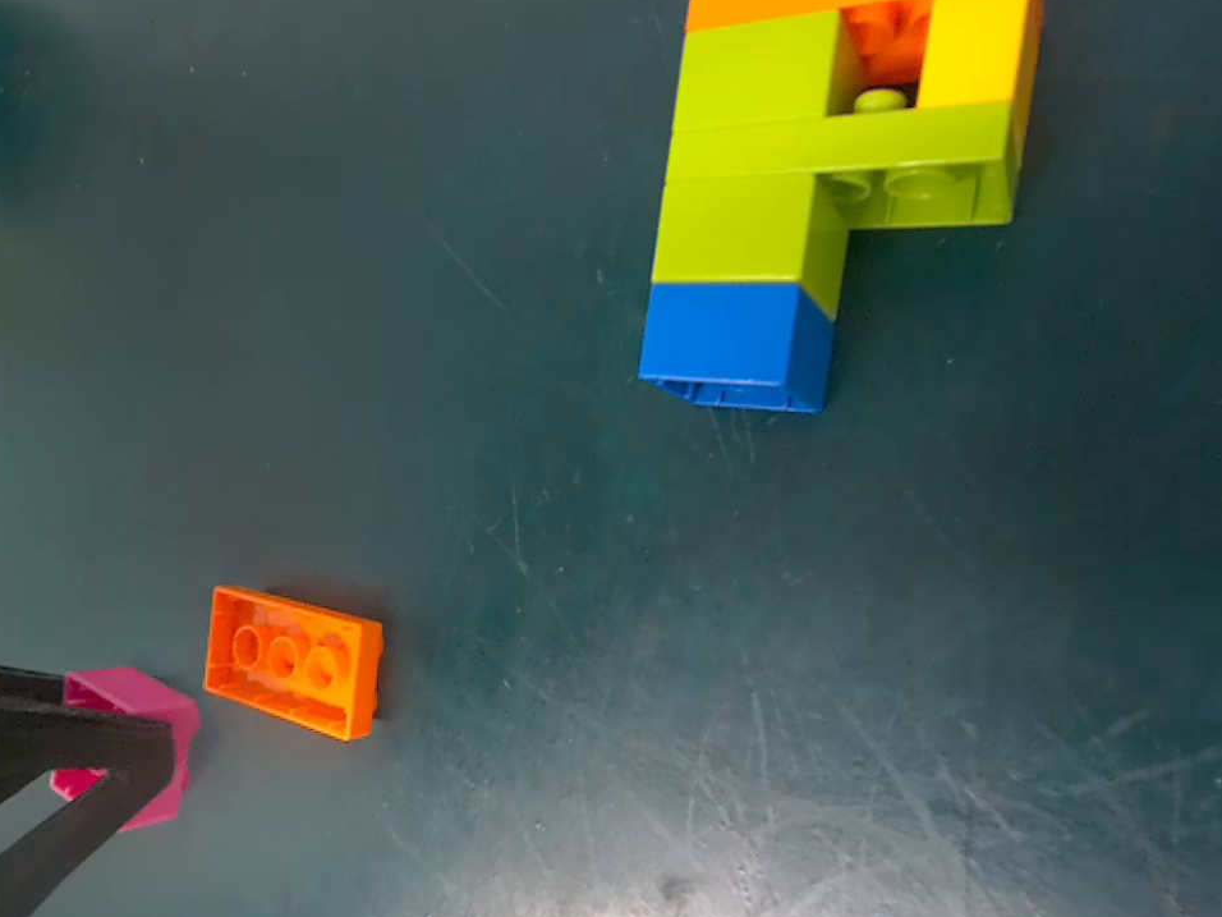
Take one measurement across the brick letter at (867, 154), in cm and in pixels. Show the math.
Real span ≈ 6.7 cm
Opposite edges: (674, 128), (1019, 175)
Span in pixels = √((1019 - 674)² + (175 - 128)²) = 348 px
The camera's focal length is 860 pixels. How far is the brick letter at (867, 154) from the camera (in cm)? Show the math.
Distance from the camera = focal length · real span / span in pixels = 860 · 6.7 / 348 = 16.6 cm
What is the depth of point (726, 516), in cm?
20.8
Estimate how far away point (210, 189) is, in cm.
30.8
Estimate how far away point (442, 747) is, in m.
0.249
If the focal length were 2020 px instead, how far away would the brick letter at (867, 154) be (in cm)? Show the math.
Distance from the camera = focal length · real span / span in pixels = 2020 · 6.7 / 348 = 38.9 cm
